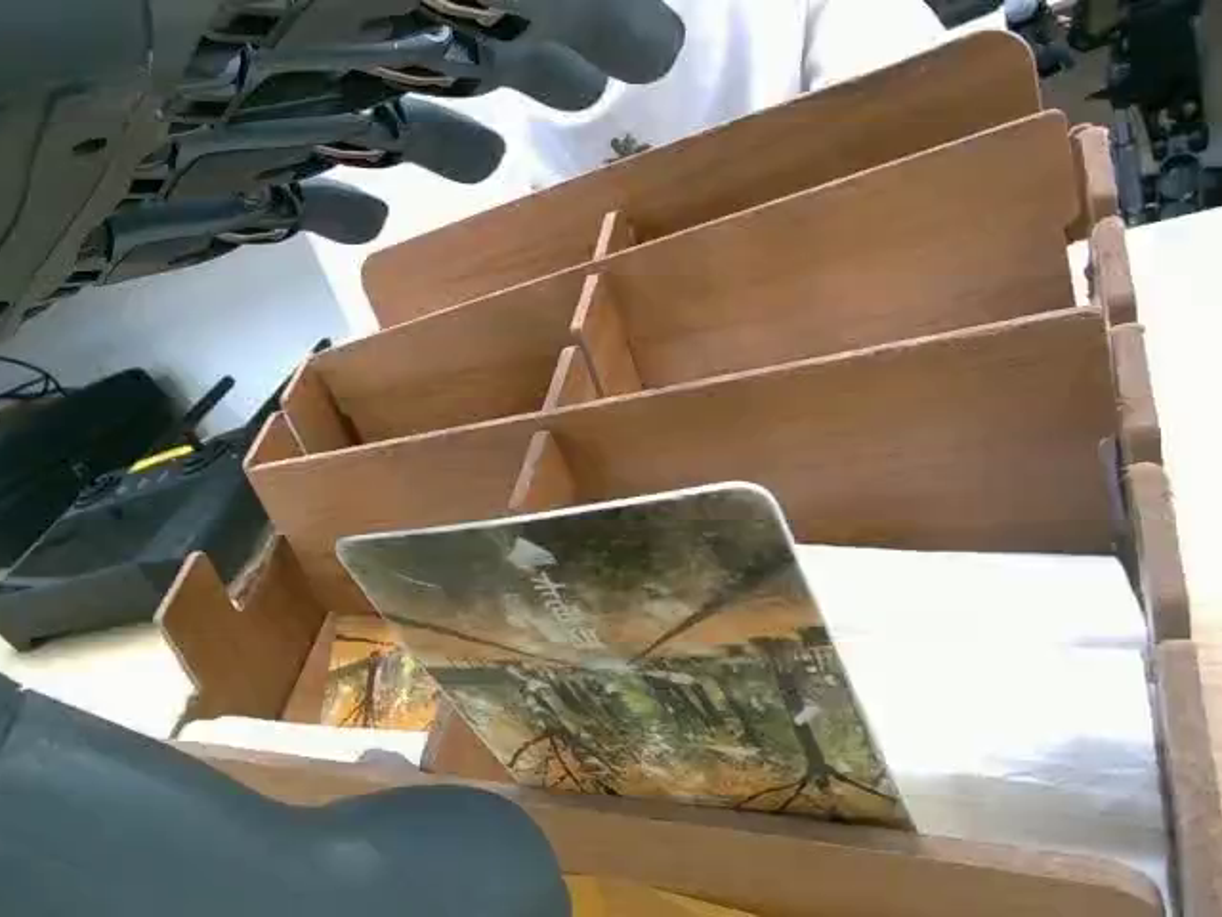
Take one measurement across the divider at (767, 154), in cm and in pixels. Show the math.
Actual span ≈ 18.7 cm
Edges: (367, 292), (1030, 65)
Apparent span = √((1030 − 367)² + (292 − 65)²) = 701 px
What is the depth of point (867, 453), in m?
0.146
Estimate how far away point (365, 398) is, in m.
0.258
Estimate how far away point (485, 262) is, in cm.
24.8
